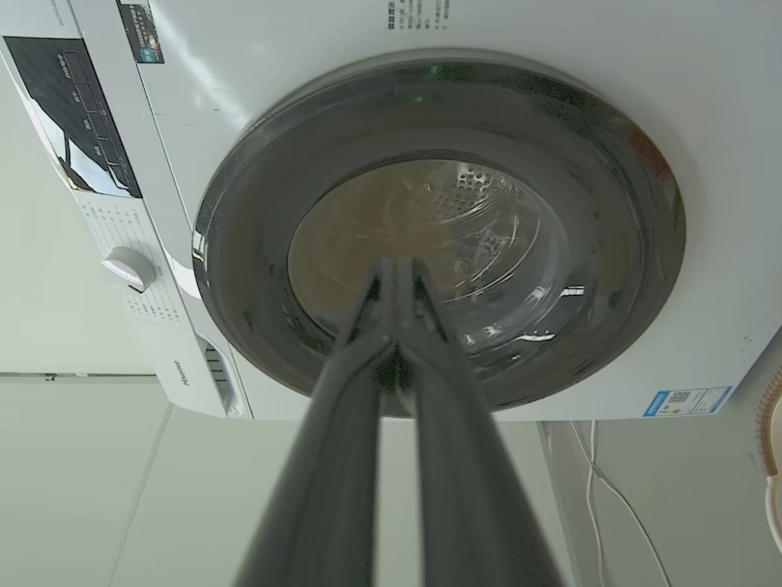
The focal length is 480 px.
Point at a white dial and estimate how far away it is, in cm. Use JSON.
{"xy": [124, 262], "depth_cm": 52.1}
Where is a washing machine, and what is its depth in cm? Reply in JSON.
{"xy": [579, 102], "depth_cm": 36.1}
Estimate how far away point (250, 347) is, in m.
0.56
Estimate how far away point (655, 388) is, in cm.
67.1
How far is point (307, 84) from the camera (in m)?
0.40
